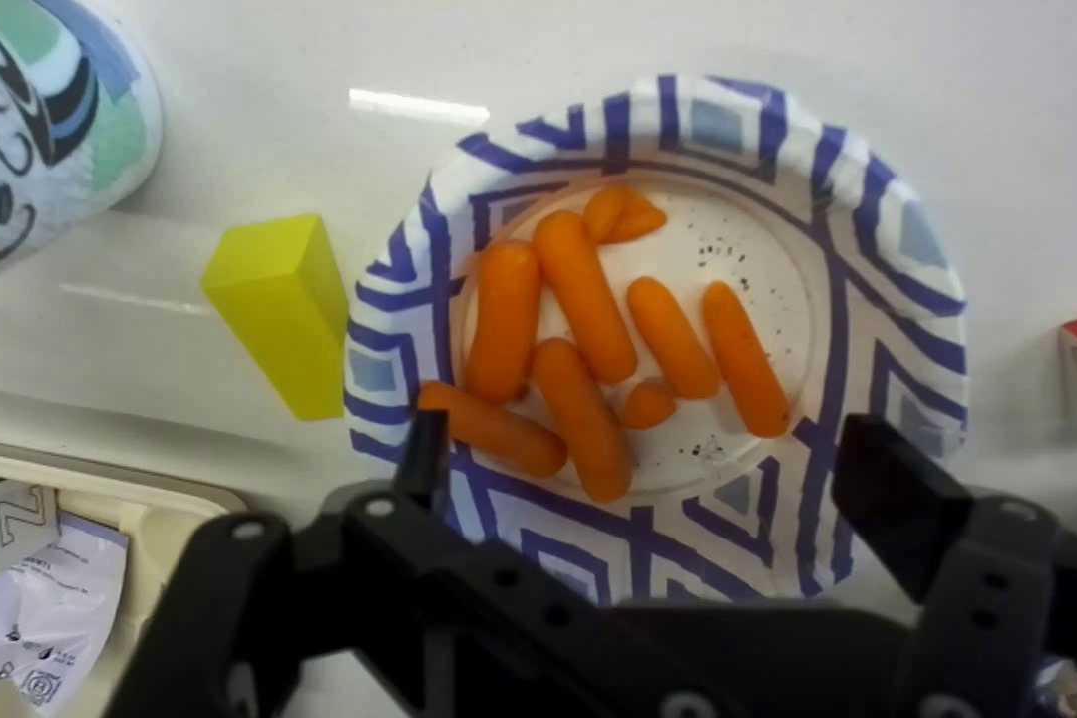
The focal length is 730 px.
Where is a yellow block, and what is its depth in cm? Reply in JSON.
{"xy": [269, 282], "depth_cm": 19.1}
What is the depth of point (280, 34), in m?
0.189
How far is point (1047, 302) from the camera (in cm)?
19.2
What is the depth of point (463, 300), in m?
0.204
